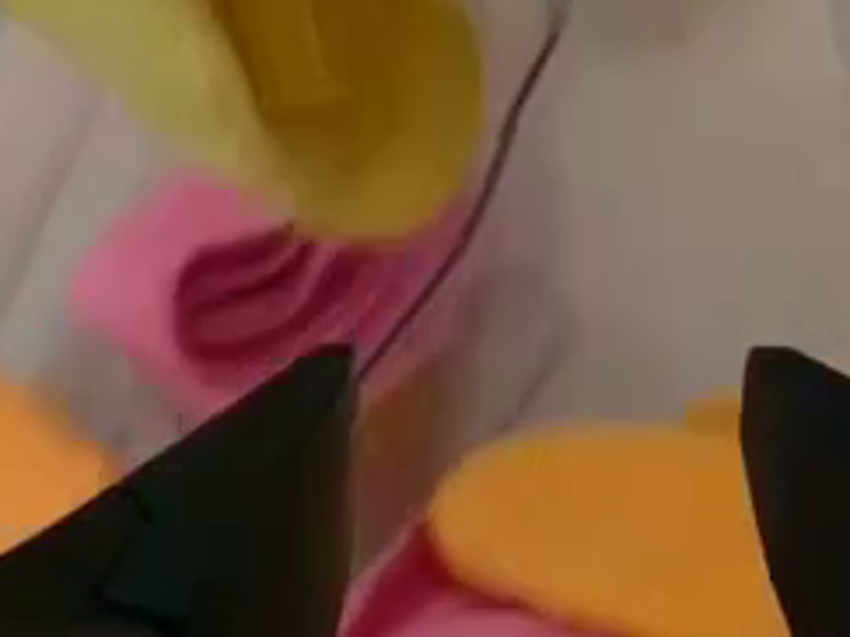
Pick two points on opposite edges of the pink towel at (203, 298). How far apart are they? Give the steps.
Physical size ~ 8.1 cm
Edges: (74, 284), (398, 321)
Apparent size = sqrt((398 - 74)**2 + (321 - 284)**2) = 326 px
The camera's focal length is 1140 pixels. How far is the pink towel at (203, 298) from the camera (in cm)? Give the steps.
Depth = focal length * physical size / apparent size = 1140 * 8.1 / 326 = 28.3 cm
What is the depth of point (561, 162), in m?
0.344
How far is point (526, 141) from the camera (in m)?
0.353
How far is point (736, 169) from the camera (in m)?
0.329
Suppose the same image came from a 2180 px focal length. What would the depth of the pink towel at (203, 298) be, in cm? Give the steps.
Depth = focal length * physical size / apparent size = 2180 * 8.1 / 326 = 54.2 cm
